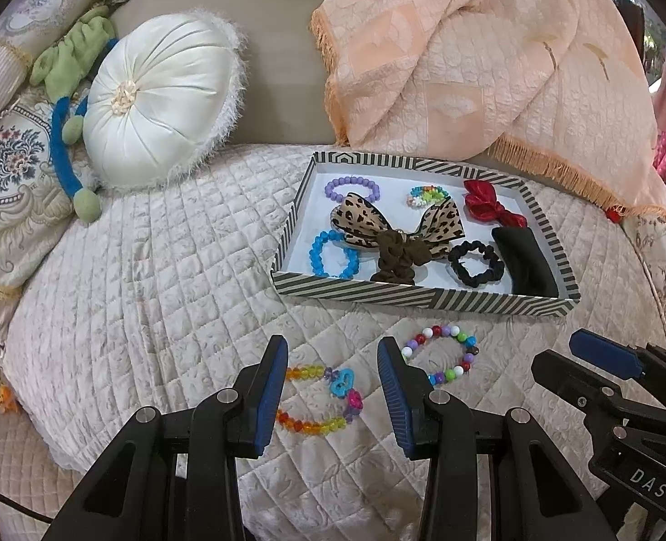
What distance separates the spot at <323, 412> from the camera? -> Close to 19.4 cm.
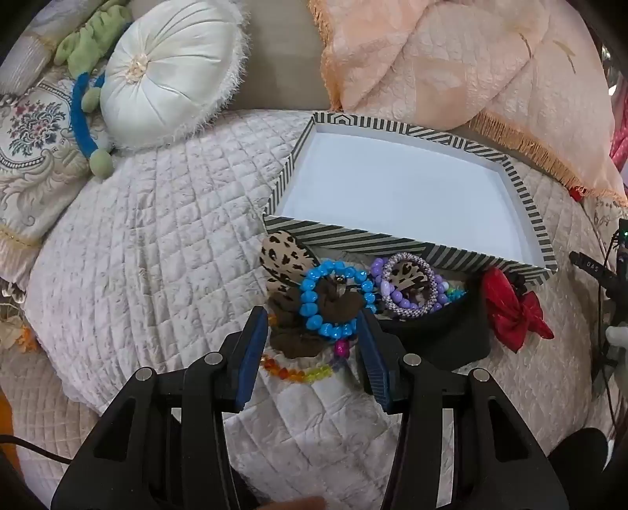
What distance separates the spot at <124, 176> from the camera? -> Close to 33.9 cm.
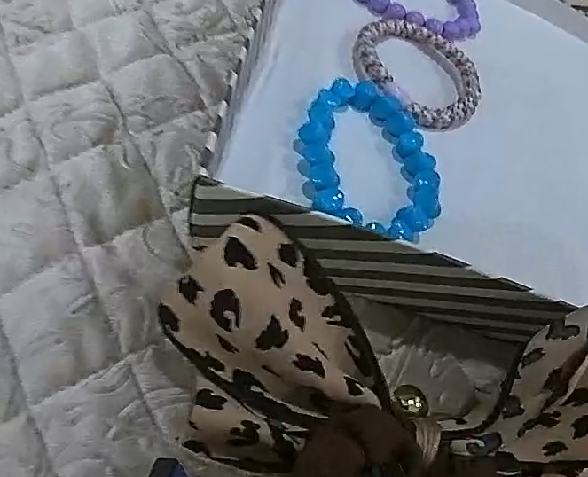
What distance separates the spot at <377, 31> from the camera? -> Close to 22.2 cm.
